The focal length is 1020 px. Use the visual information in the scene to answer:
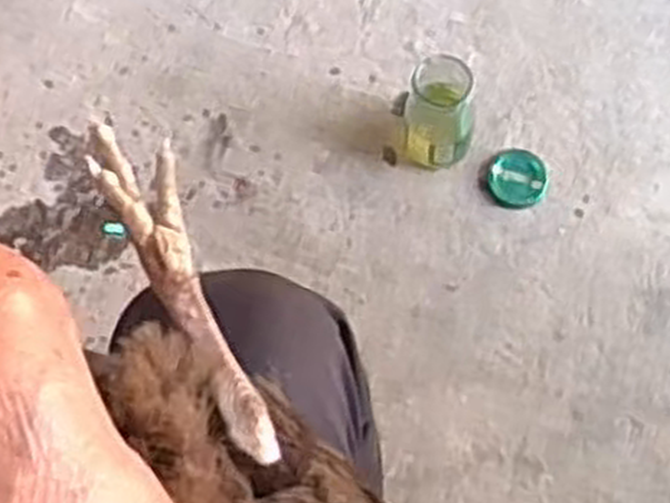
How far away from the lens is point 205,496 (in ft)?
1.045

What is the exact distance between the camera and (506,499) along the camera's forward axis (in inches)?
33.76

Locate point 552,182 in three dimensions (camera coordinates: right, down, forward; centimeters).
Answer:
(20.0, -6.4, 92.3)

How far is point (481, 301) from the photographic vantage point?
898mm

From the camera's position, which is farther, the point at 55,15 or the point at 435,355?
the point at 55,15

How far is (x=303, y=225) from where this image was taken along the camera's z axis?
3.030ft

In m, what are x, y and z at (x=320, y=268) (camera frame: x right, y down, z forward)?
(-0.011, 0.014, 0.914)

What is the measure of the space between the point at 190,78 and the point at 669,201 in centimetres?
45.6

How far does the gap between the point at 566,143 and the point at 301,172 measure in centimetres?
24.6

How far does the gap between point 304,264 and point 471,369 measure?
0.570ft

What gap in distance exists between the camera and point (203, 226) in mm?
925

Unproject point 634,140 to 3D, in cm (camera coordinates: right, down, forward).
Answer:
(28.0, -10.4, 93.1)

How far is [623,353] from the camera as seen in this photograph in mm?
887

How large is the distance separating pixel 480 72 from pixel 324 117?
0.504 ft

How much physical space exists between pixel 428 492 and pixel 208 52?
1.464 feet

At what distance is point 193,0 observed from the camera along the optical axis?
97.9cm

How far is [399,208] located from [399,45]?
160 millimetres

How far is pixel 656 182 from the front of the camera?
921 millimetres

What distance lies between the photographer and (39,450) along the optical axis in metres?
0.226
